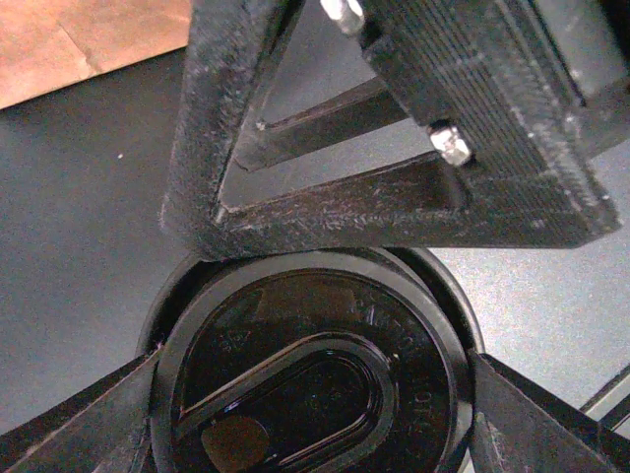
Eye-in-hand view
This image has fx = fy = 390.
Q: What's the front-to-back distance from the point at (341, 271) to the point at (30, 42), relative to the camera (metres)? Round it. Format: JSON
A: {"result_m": 0.08}
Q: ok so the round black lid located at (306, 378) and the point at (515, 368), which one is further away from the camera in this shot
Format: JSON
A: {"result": "point at (515, 368)"}
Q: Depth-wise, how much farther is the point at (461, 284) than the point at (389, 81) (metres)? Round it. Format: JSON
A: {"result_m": 0.16}
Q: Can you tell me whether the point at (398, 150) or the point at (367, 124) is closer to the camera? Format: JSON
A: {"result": "point at (367, 124)"}
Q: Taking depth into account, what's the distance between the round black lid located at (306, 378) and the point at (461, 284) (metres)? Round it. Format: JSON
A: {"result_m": 0.14}
